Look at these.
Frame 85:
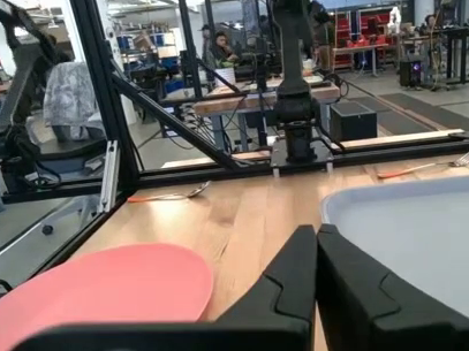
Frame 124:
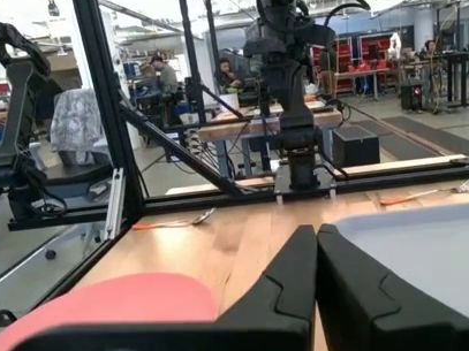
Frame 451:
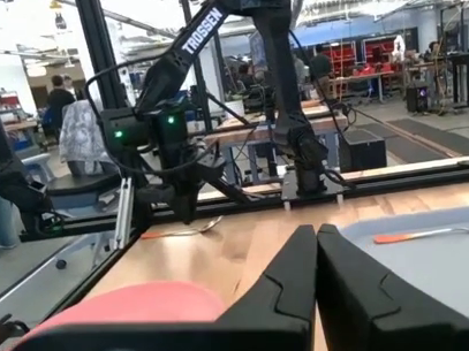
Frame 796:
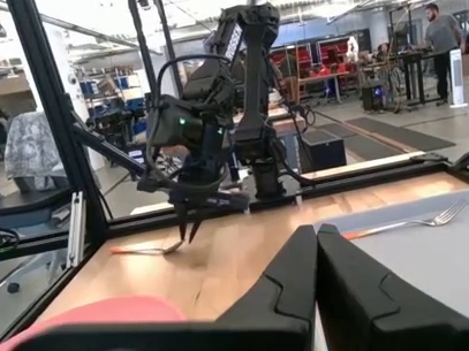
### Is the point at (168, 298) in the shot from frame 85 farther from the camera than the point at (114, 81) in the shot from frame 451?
No.

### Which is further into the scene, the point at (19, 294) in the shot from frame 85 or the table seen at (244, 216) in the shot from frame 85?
The table seen at (244, 216) in the shot from frame 85.

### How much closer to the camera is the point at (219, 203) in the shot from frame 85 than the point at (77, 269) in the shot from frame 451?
230.8cm.

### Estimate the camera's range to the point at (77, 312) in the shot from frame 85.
41.9cm.

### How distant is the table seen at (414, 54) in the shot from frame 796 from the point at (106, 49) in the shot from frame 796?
421.2cm.

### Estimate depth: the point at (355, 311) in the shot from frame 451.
6.4cm.

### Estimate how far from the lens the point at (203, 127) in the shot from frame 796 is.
60.3cm.

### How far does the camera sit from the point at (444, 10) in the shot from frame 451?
469.4cm.

